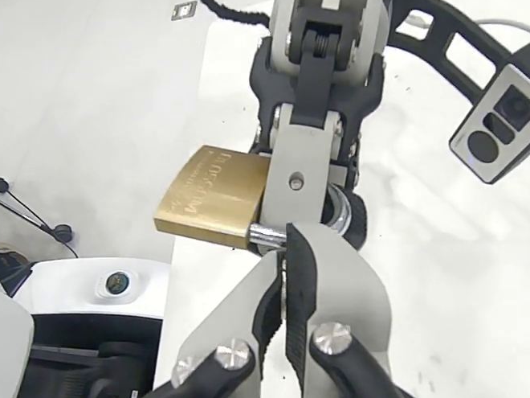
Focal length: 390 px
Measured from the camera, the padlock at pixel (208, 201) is 5.6 in away.
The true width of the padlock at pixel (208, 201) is 1.4 in.
